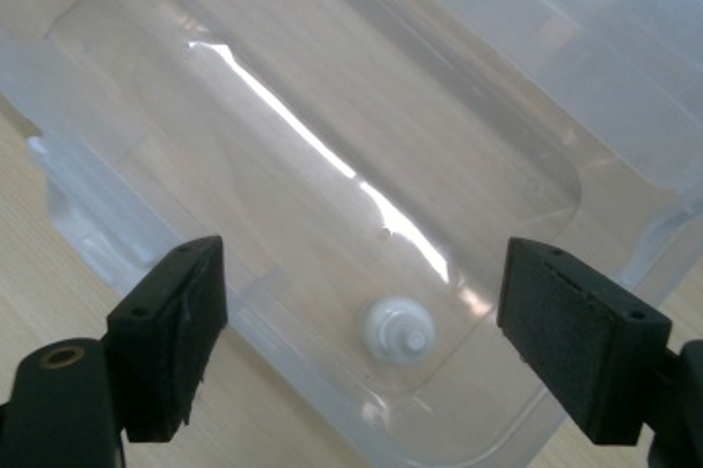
To fit around the small white cap at (401, 334), the fingers should spread 3.9 cm.
The range from the camera to the small white cap at (401, 334) is 23.4 cm.
